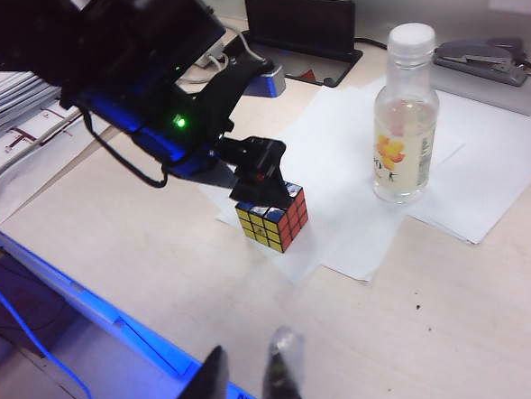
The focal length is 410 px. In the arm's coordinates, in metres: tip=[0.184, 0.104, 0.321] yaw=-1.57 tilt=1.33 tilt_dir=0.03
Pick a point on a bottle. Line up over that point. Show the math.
Bottle: pixel (407, 103)
Where the gripper would land: below the picture
Offset right in the picture ~ 0.103 m
Offset up in the picture ~ 0.300 m
Picture right, in the arm's axes = (cos(yaw), sin(yaw)) = (cos(-1.57), sin(-1.57)) = (0.001, -1.000)
Picture up, in the arm's axes = (-sin(yaw), cos(yaw)) = (1.000, 0.001)
Move = offset right * picture right + offset up * picture up = 0.103 * (0.001, -1.000) + 0.300 * (1.000, 0.001) = (0.300, -0.103) m
Target = tip + move = (0.184, 0.104) + (0.300, -0.103) = (0.484, 0.001) m
Distance to move = sqrt(0.300**2 + (-0.103)**2) = 0.317 m
Lined up to begin with (within 0.02 m)? 0.317 >= 0.02, so no
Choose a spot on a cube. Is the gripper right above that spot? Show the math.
Cube: pixel (270, 225)
Where the gripper would land: below the picture
Offset right in the picture ~ -0.046 m
Offset up in the picture ~ 0.242 m
Picture right, in the arm's axes = (cos(yaw), sin(yaw)) = (cos(-1.57), sin(-1.57)) = (0.001, -1.000)
Picture up, in the arm's axes = (-sin(yaw), cos(yaw)) = (1.000, 0.001)
Move = offset right * picture right + offset up * picture up = -0.046 * (0.001, -1.000) + 0.242 * (1.000, 0.001) = (0.242, 0.046) m
Target = tip + move = (0.184, 0.104) + (0.242, 0.046) = (0.426, 0.150) m
Distance to move = sqrt(0.242**2 + 0.046**2) = 0.246 m
Lined up (within 0.02 m)? 0.246 >= 0.02, so no
